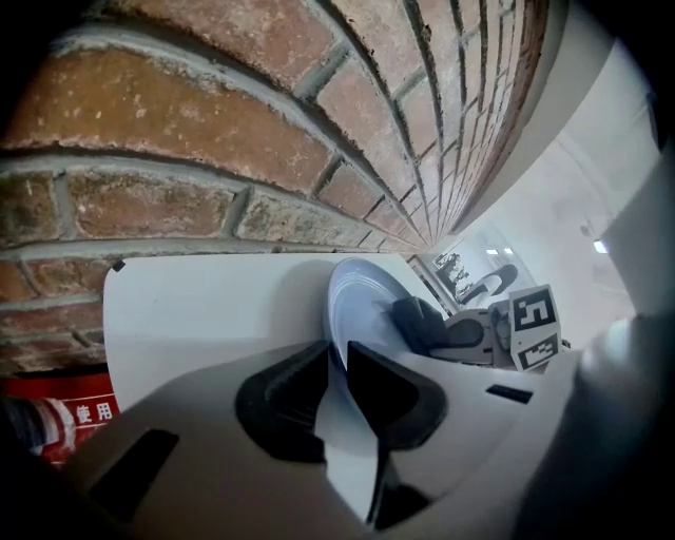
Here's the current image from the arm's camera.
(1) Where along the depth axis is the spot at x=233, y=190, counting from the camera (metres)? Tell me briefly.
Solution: In this image, the depth of the spot at x=233, y=190 is roughly 0.09 m.
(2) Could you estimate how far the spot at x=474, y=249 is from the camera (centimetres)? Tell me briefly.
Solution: In camera coordinates, the spot at x=474, y=249 has a depth of 267 cm.
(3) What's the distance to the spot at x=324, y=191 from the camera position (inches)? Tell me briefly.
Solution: The camera is separated from the spot at x=324, y=191 by 6 in.
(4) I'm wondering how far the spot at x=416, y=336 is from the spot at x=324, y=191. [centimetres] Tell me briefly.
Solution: The Euclidean distance from the spot at x=324, y=191 to the spot at x=416, y=336 measures 24 cm.
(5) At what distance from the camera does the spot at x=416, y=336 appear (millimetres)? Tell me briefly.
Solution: Along the camera's viewing axis, the spot at x=416, y=336 is 224 mm out.
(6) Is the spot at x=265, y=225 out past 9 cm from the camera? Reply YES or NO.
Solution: YES
